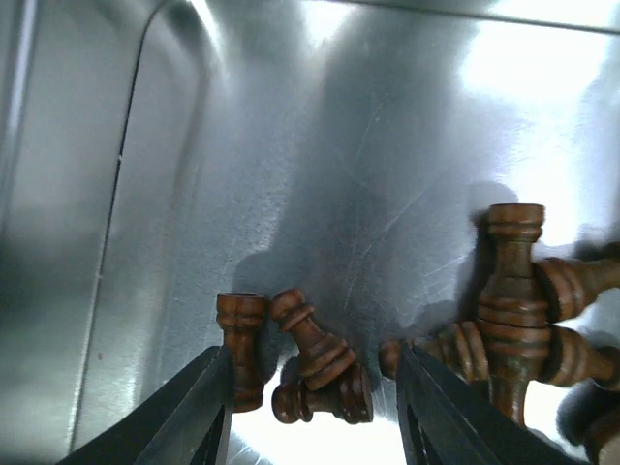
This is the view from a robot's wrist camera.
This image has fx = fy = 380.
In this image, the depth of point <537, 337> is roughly 93 mm.
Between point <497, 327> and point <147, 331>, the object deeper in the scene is point <147, 331>.
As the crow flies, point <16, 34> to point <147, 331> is 111 mm.
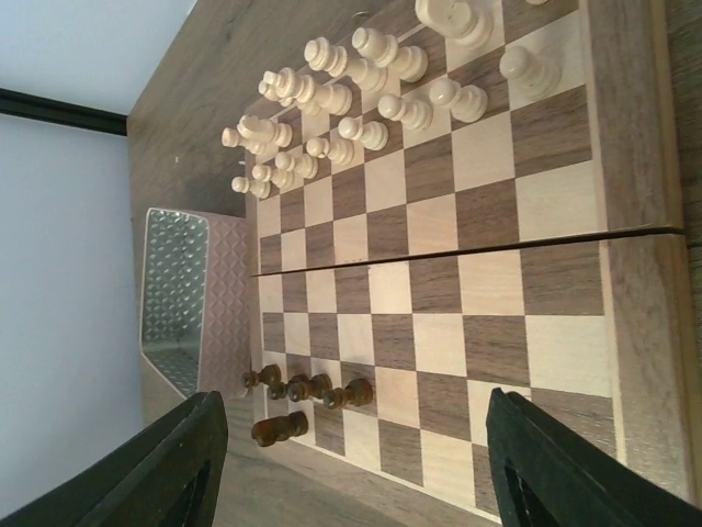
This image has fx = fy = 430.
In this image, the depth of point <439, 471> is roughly 212 mm.
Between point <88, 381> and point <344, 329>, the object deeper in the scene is point <88, 381>.
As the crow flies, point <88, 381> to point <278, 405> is 506 mm.
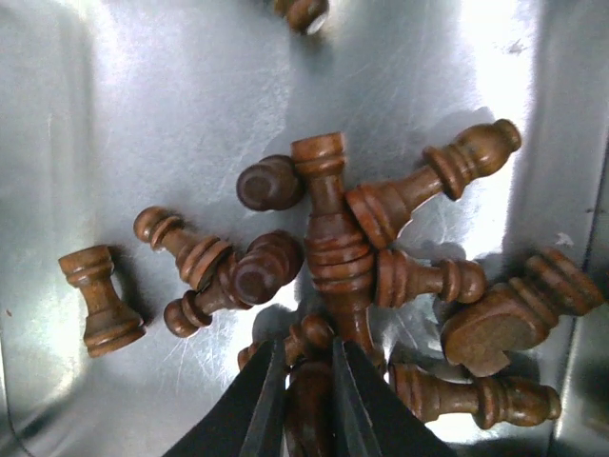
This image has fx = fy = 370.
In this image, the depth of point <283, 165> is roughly 93 mm.
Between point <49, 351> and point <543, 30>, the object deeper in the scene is point <49, 351>.
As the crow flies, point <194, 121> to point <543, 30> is 93 mm.
